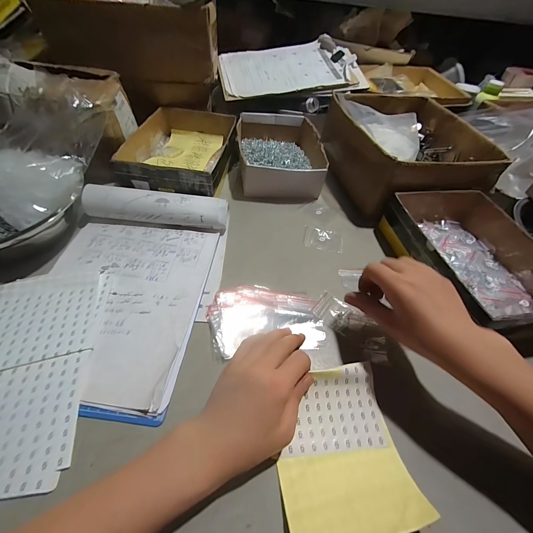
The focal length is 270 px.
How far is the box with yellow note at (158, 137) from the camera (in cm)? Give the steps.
Edges: (112, 156), (229, 156)
True span ≈ 23.8 cm
Span in the image = 229 - 112 = 117 px
Distance from the camera = focal length · true span / span in the image = 270 · 23.8 / 117 = 54.9 cm
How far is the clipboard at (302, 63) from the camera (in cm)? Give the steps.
Edges: (219, 74), (356, 60)
True span ≈ 35.6 cm
Span in the image = √((356 - 219)² + (74 - 60)²) = 138 px
Distance from the camera = focal length · true span / span in the image = 270 · 35.6 / 138 = 69.7 cm
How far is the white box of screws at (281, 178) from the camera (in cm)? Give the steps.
Edges: (239, 159), (327, 160)
True span ≈ 19.7 cm
Span in the image = √((327 - 239)² + (160 - 159)²) = 88 px
Distance from the camera = focal length · true span / span in the image = 270 · 19.7 / 88 = 60.4 cm
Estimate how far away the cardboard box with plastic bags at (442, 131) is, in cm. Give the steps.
Edges: (327, 157), (508, 157)
True span ≈ 39.9 cm
Span in the image = 508 - 327 = 181 px
Distance from the camera = focal length · true span / span in the image = 270 · 39.9 / 181 = 59.5 cm
